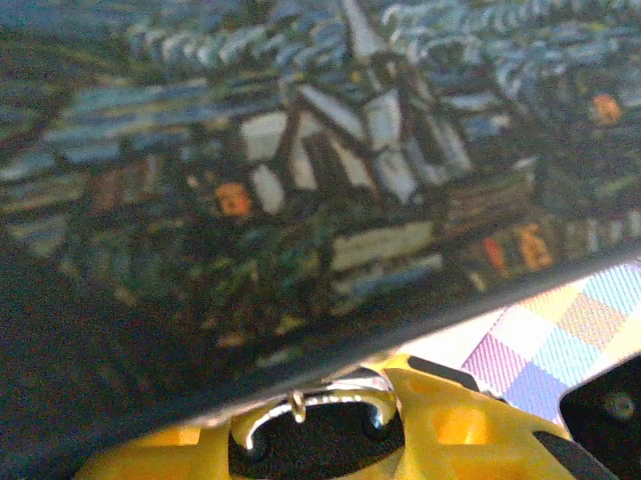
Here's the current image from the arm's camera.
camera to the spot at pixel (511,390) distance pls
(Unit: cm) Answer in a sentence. Measured from the camera, the spot at pixel (511,390) is 75.8 cm away.
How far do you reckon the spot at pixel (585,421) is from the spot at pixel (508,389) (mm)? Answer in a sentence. The estimated distance from the spot at pixel (508,389) to the spot at pixel (585,421) is 727 mm.
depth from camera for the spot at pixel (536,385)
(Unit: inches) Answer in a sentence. Looking through the camera, the spot at pixel (536,385) is about 29.3 in away.
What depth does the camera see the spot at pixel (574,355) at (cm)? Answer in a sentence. In this image, the depth of the spot at pixel (574,355) is roughly 73.9 cm.
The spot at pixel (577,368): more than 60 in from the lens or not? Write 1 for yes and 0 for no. 0
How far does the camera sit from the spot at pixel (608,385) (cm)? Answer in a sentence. The distance from the camera to the spot at pixel (608,385) is 13.0 cm.
